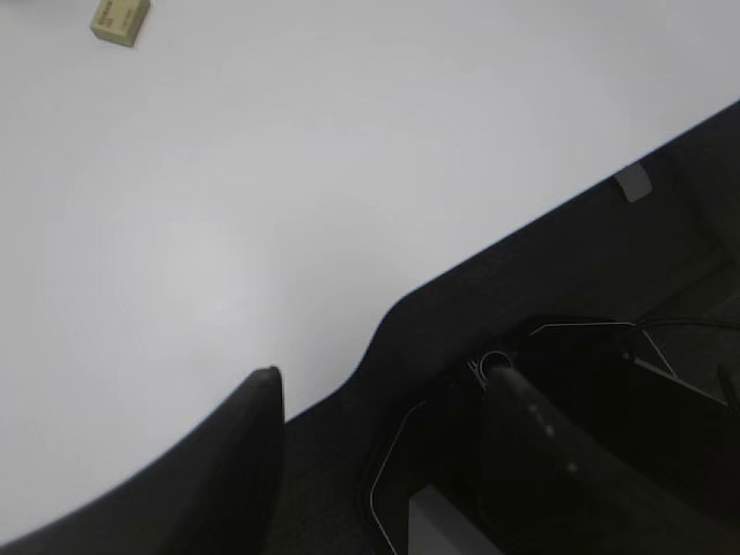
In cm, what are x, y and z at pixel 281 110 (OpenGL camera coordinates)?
(-5.0, 8.3, -32.4)

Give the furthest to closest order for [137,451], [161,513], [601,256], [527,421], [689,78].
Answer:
[601,256] > [689,78] > [137,451] > [527,421] > [161,513]

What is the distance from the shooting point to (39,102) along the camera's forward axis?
31.4cm

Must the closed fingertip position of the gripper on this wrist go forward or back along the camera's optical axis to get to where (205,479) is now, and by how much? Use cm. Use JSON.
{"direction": "back", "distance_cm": 4.3}

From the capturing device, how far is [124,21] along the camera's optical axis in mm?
319

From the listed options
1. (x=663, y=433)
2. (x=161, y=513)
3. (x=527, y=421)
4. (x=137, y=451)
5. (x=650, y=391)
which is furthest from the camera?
(x=650, y=391)

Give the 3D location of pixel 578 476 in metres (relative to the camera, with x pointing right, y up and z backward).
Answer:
(0.028, -0.030, -0.078)

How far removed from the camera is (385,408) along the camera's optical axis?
938 millimetres

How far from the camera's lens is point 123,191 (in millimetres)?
306

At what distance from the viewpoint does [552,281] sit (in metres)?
1.02

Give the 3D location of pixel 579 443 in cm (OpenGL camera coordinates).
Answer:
(3.2, -2.8, -8.7)

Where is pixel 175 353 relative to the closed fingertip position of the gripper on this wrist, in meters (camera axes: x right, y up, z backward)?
(-0.100, -0.017, -0.168)

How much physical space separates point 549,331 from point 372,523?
1.370ft

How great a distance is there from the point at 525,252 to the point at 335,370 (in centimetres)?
80.1

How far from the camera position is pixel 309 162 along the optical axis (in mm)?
318

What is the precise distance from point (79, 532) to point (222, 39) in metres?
0.31

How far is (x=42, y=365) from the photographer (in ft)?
0.93

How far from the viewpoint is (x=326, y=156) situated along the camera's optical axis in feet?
1.05

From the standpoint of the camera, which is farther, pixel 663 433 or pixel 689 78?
pixel 663 433

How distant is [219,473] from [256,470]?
20mm

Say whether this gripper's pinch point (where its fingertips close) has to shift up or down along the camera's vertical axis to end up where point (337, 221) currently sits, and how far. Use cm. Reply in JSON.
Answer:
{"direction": "up", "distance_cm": 5.1}

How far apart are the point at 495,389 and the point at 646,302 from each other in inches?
40.91

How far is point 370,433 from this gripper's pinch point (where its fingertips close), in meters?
0.84

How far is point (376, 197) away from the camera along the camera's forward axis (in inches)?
12.46

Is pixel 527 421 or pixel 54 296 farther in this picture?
pixel 54 296

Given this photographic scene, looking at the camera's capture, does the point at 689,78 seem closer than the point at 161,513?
No

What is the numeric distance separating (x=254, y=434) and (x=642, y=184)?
112.3 cm
